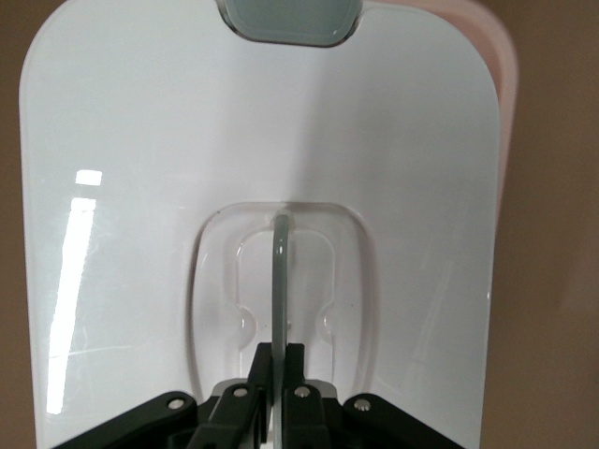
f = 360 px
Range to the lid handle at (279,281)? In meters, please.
0.169 m
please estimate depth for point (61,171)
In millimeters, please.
176 mm
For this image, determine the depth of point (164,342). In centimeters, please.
19.8 cm
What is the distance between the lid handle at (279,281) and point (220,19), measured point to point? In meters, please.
0.132 m
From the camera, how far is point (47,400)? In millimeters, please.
187 mm
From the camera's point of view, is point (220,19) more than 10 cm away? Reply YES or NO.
YES
